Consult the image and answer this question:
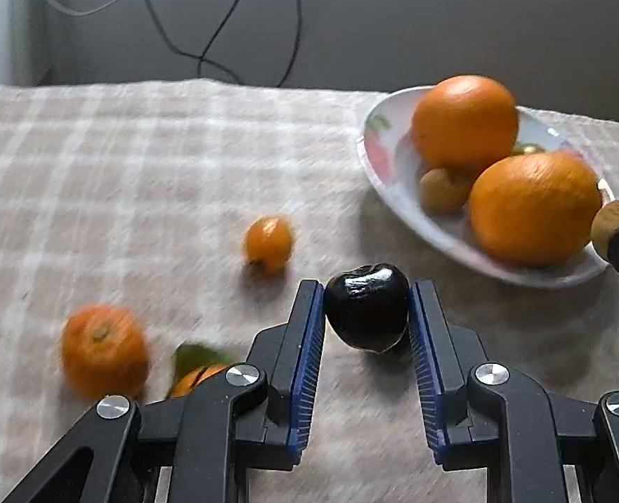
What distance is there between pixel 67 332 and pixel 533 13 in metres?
0.735

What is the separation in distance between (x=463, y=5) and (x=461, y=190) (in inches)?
18.53

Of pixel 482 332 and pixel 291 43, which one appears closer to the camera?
pixel 482 332

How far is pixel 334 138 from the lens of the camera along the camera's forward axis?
29.1 centimetres

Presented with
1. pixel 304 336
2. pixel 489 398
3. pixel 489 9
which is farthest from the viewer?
pixel 489 9

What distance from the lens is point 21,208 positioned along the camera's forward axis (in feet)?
0.694

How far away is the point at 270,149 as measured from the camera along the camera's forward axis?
0.899ft

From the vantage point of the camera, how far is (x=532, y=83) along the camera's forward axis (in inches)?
26.22

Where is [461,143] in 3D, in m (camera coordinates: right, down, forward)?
(0.087, -0.061, 0.232)

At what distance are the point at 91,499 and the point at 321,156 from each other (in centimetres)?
24.7

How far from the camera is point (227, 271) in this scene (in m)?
0.212

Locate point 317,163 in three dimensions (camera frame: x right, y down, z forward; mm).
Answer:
(5, -56, 271)

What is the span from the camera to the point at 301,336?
0.330 ft

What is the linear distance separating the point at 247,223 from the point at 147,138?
98 mm

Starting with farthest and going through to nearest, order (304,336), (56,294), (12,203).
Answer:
(12,203) → (56,294) → (304,336)

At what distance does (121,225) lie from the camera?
21.9cm

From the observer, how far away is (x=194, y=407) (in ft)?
0.258

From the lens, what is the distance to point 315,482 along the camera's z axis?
5.94 inches

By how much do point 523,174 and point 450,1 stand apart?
0.489m

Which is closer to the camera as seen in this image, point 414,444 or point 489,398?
point 489,398

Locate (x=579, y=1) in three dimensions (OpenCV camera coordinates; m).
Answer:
(0.451, -0.411, 0.534)

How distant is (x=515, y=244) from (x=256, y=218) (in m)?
0.136
